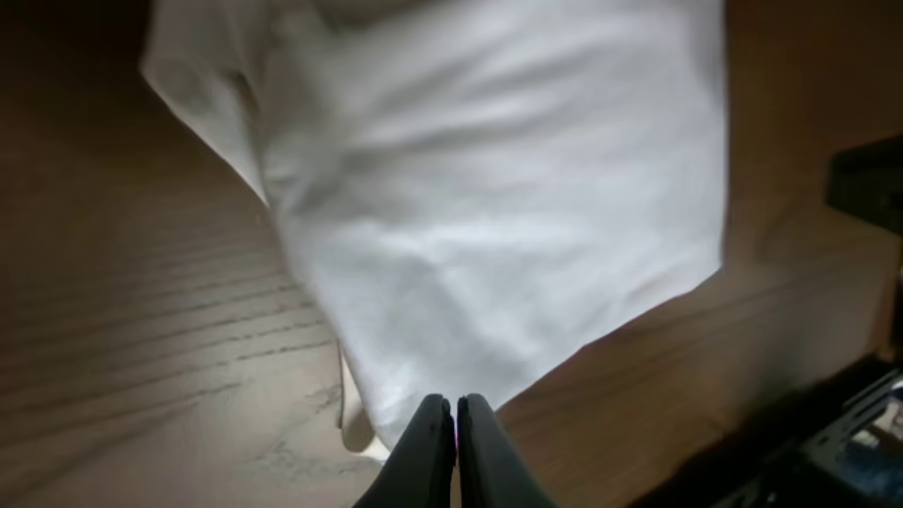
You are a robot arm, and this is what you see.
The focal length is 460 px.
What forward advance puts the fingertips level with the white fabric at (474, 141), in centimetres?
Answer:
10.0 centimetres
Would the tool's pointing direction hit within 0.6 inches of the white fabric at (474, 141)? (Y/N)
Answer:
N
